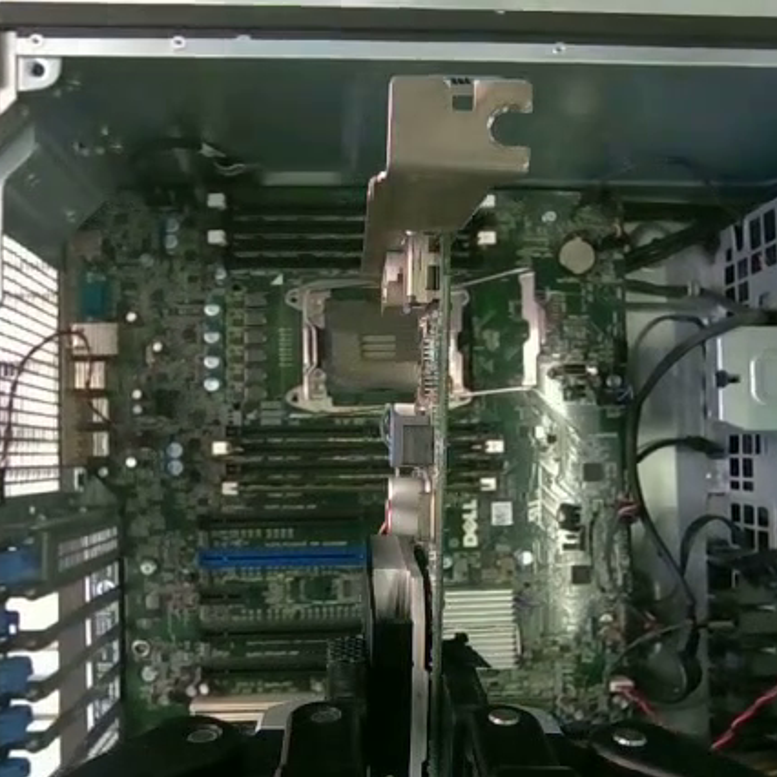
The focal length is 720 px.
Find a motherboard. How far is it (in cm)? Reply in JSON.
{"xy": [258, 369], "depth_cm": 39.7}
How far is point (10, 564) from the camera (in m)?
0.28
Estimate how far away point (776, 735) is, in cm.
32.9
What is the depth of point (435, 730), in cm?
13.0
